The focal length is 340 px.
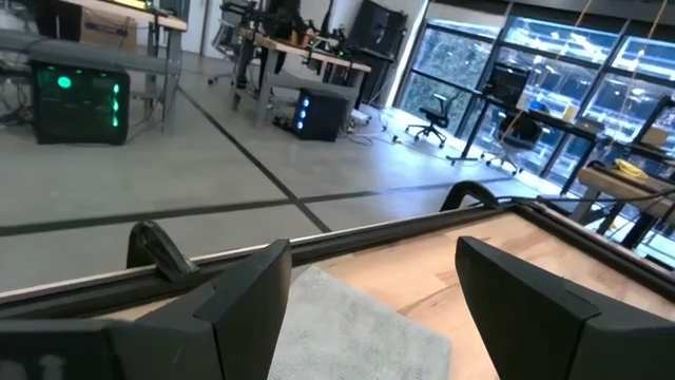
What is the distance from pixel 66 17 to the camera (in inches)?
88.65

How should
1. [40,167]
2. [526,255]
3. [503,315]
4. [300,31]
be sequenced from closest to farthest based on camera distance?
1. [503,315]
2. [526,255]
3. [40,167]
4. [300,31]

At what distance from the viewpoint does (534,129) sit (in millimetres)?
3951

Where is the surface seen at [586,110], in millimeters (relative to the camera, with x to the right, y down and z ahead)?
(2875, -972, 3953)

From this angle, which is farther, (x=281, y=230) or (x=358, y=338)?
(x=281, y=230)

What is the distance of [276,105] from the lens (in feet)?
11.811

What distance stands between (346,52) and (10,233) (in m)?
2.950

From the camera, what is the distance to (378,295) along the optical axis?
14.55 inches

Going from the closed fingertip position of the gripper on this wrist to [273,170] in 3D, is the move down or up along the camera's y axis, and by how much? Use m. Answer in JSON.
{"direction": "up", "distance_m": 0.192}

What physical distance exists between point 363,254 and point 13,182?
6.642ft

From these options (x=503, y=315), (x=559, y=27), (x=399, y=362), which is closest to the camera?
(x=503, y=315)

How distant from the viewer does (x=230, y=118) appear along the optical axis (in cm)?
336.8

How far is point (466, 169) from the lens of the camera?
4.247 metres

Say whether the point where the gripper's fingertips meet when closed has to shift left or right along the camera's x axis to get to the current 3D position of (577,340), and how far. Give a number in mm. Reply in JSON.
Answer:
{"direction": "right", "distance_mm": 30}

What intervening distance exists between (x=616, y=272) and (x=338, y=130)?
10.201 ft

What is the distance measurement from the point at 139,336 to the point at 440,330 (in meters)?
0.354

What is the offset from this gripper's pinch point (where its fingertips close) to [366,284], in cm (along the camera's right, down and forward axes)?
(1.8, 8.1, 26.9)

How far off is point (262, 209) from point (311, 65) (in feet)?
6.877

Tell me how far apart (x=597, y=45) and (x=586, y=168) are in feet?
10.393

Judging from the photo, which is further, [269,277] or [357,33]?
[357,33]

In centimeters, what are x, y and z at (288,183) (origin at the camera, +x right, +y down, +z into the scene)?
(-37.6, -7.4, 245.5)

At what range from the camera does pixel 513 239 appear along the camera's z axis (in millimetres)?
623

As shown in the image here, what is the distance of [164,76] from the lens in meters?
2.512

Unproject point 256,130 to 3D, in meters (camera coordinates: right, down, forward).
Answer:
(-0.806, -0.605, 3.276)

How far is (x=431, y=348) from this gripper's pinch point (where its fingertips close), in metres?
0.229

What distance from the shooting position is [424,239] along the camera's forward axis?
0.519 meters

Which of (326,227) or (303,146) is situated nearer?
(326,227)
